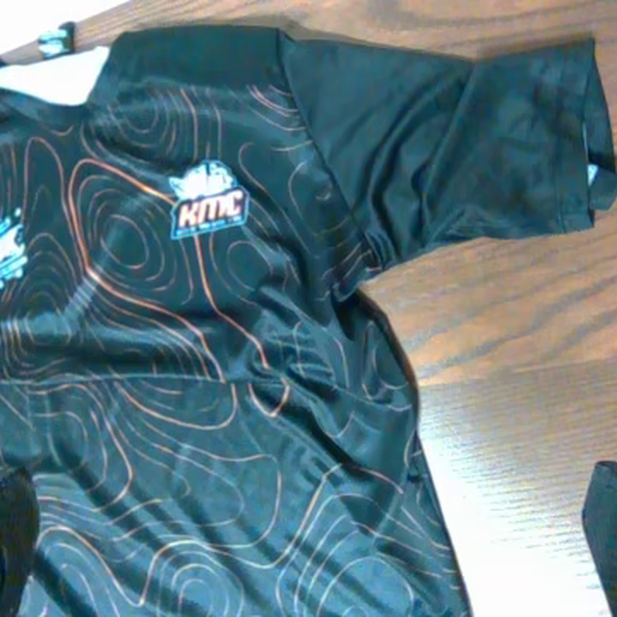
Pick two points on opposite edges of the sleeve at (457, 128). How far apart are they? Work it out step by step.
True size: about 18.8 cm
Edges: (322, 155), (603, 100)
Size in pixels = sqrt((603 - 322)^2 + (155 - 100)^2) = 286 px
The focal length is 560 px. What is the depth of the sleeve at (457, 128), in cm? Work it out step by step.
Depth = focal length * true size / size in pixels = 560 * 18.8 / 286 = 36.8 cm
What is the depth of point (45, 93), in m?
0.482
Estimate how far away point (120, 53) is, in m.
0.441
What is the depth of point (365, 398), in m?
0.395
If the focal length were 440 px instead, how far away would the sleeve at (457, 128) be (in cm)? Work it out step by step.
Depth = focal length * true size / size in pixels = 440 * 18.8 / 286 = 28.9 cm
